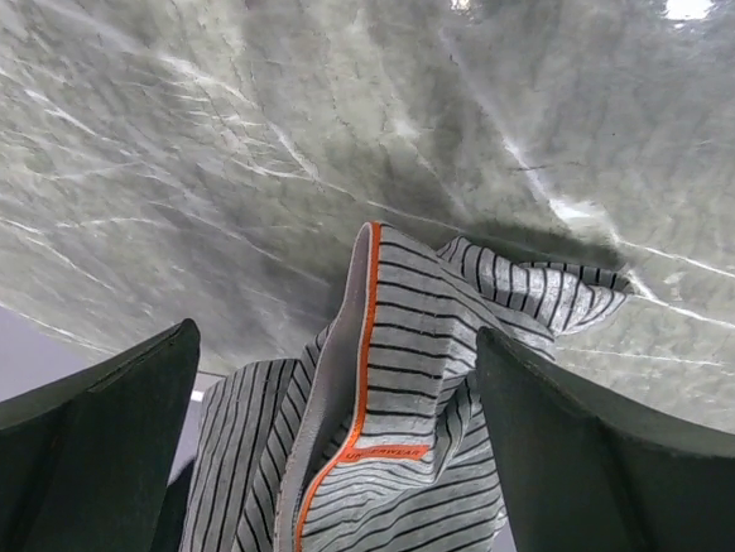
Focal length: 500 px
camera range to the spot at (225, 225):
234 mm
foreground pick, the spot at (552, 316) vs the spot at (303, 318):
the spot at (552, 316)
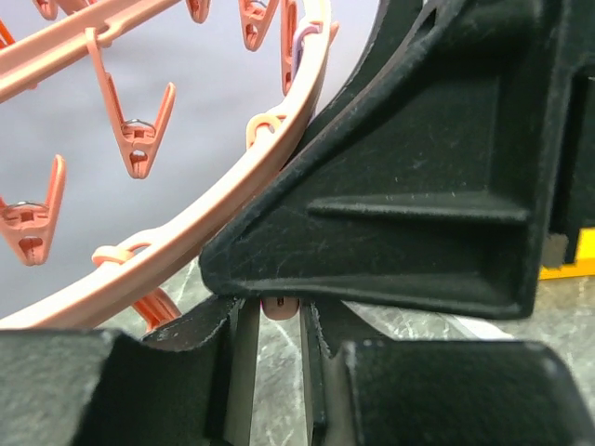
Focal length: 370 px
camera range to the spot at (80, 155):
455 mm
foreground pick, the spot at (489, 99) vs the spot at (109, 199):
the spot at (489, 99)
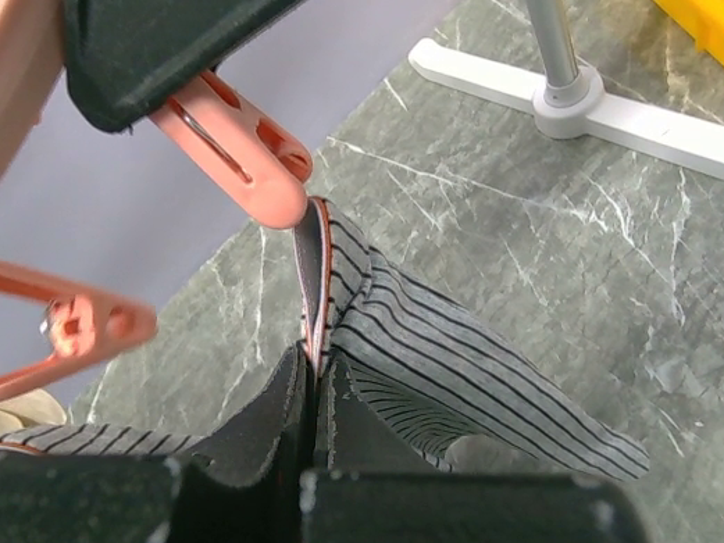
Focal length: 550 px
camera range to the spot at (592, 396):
367 mm
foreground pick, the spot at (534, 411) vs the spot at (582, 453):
the spot at (534, 411)
